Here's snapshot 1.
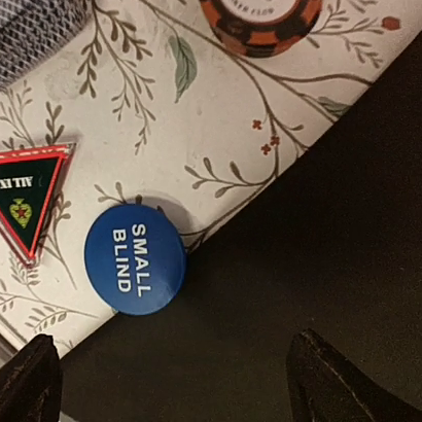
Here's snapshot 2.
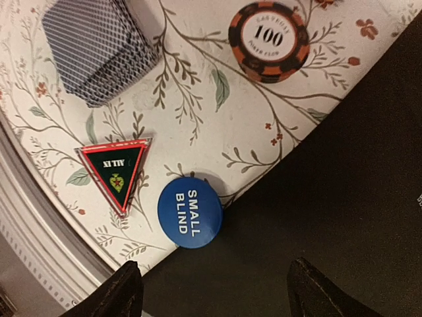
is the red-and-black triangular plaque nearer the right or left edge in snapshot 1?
left

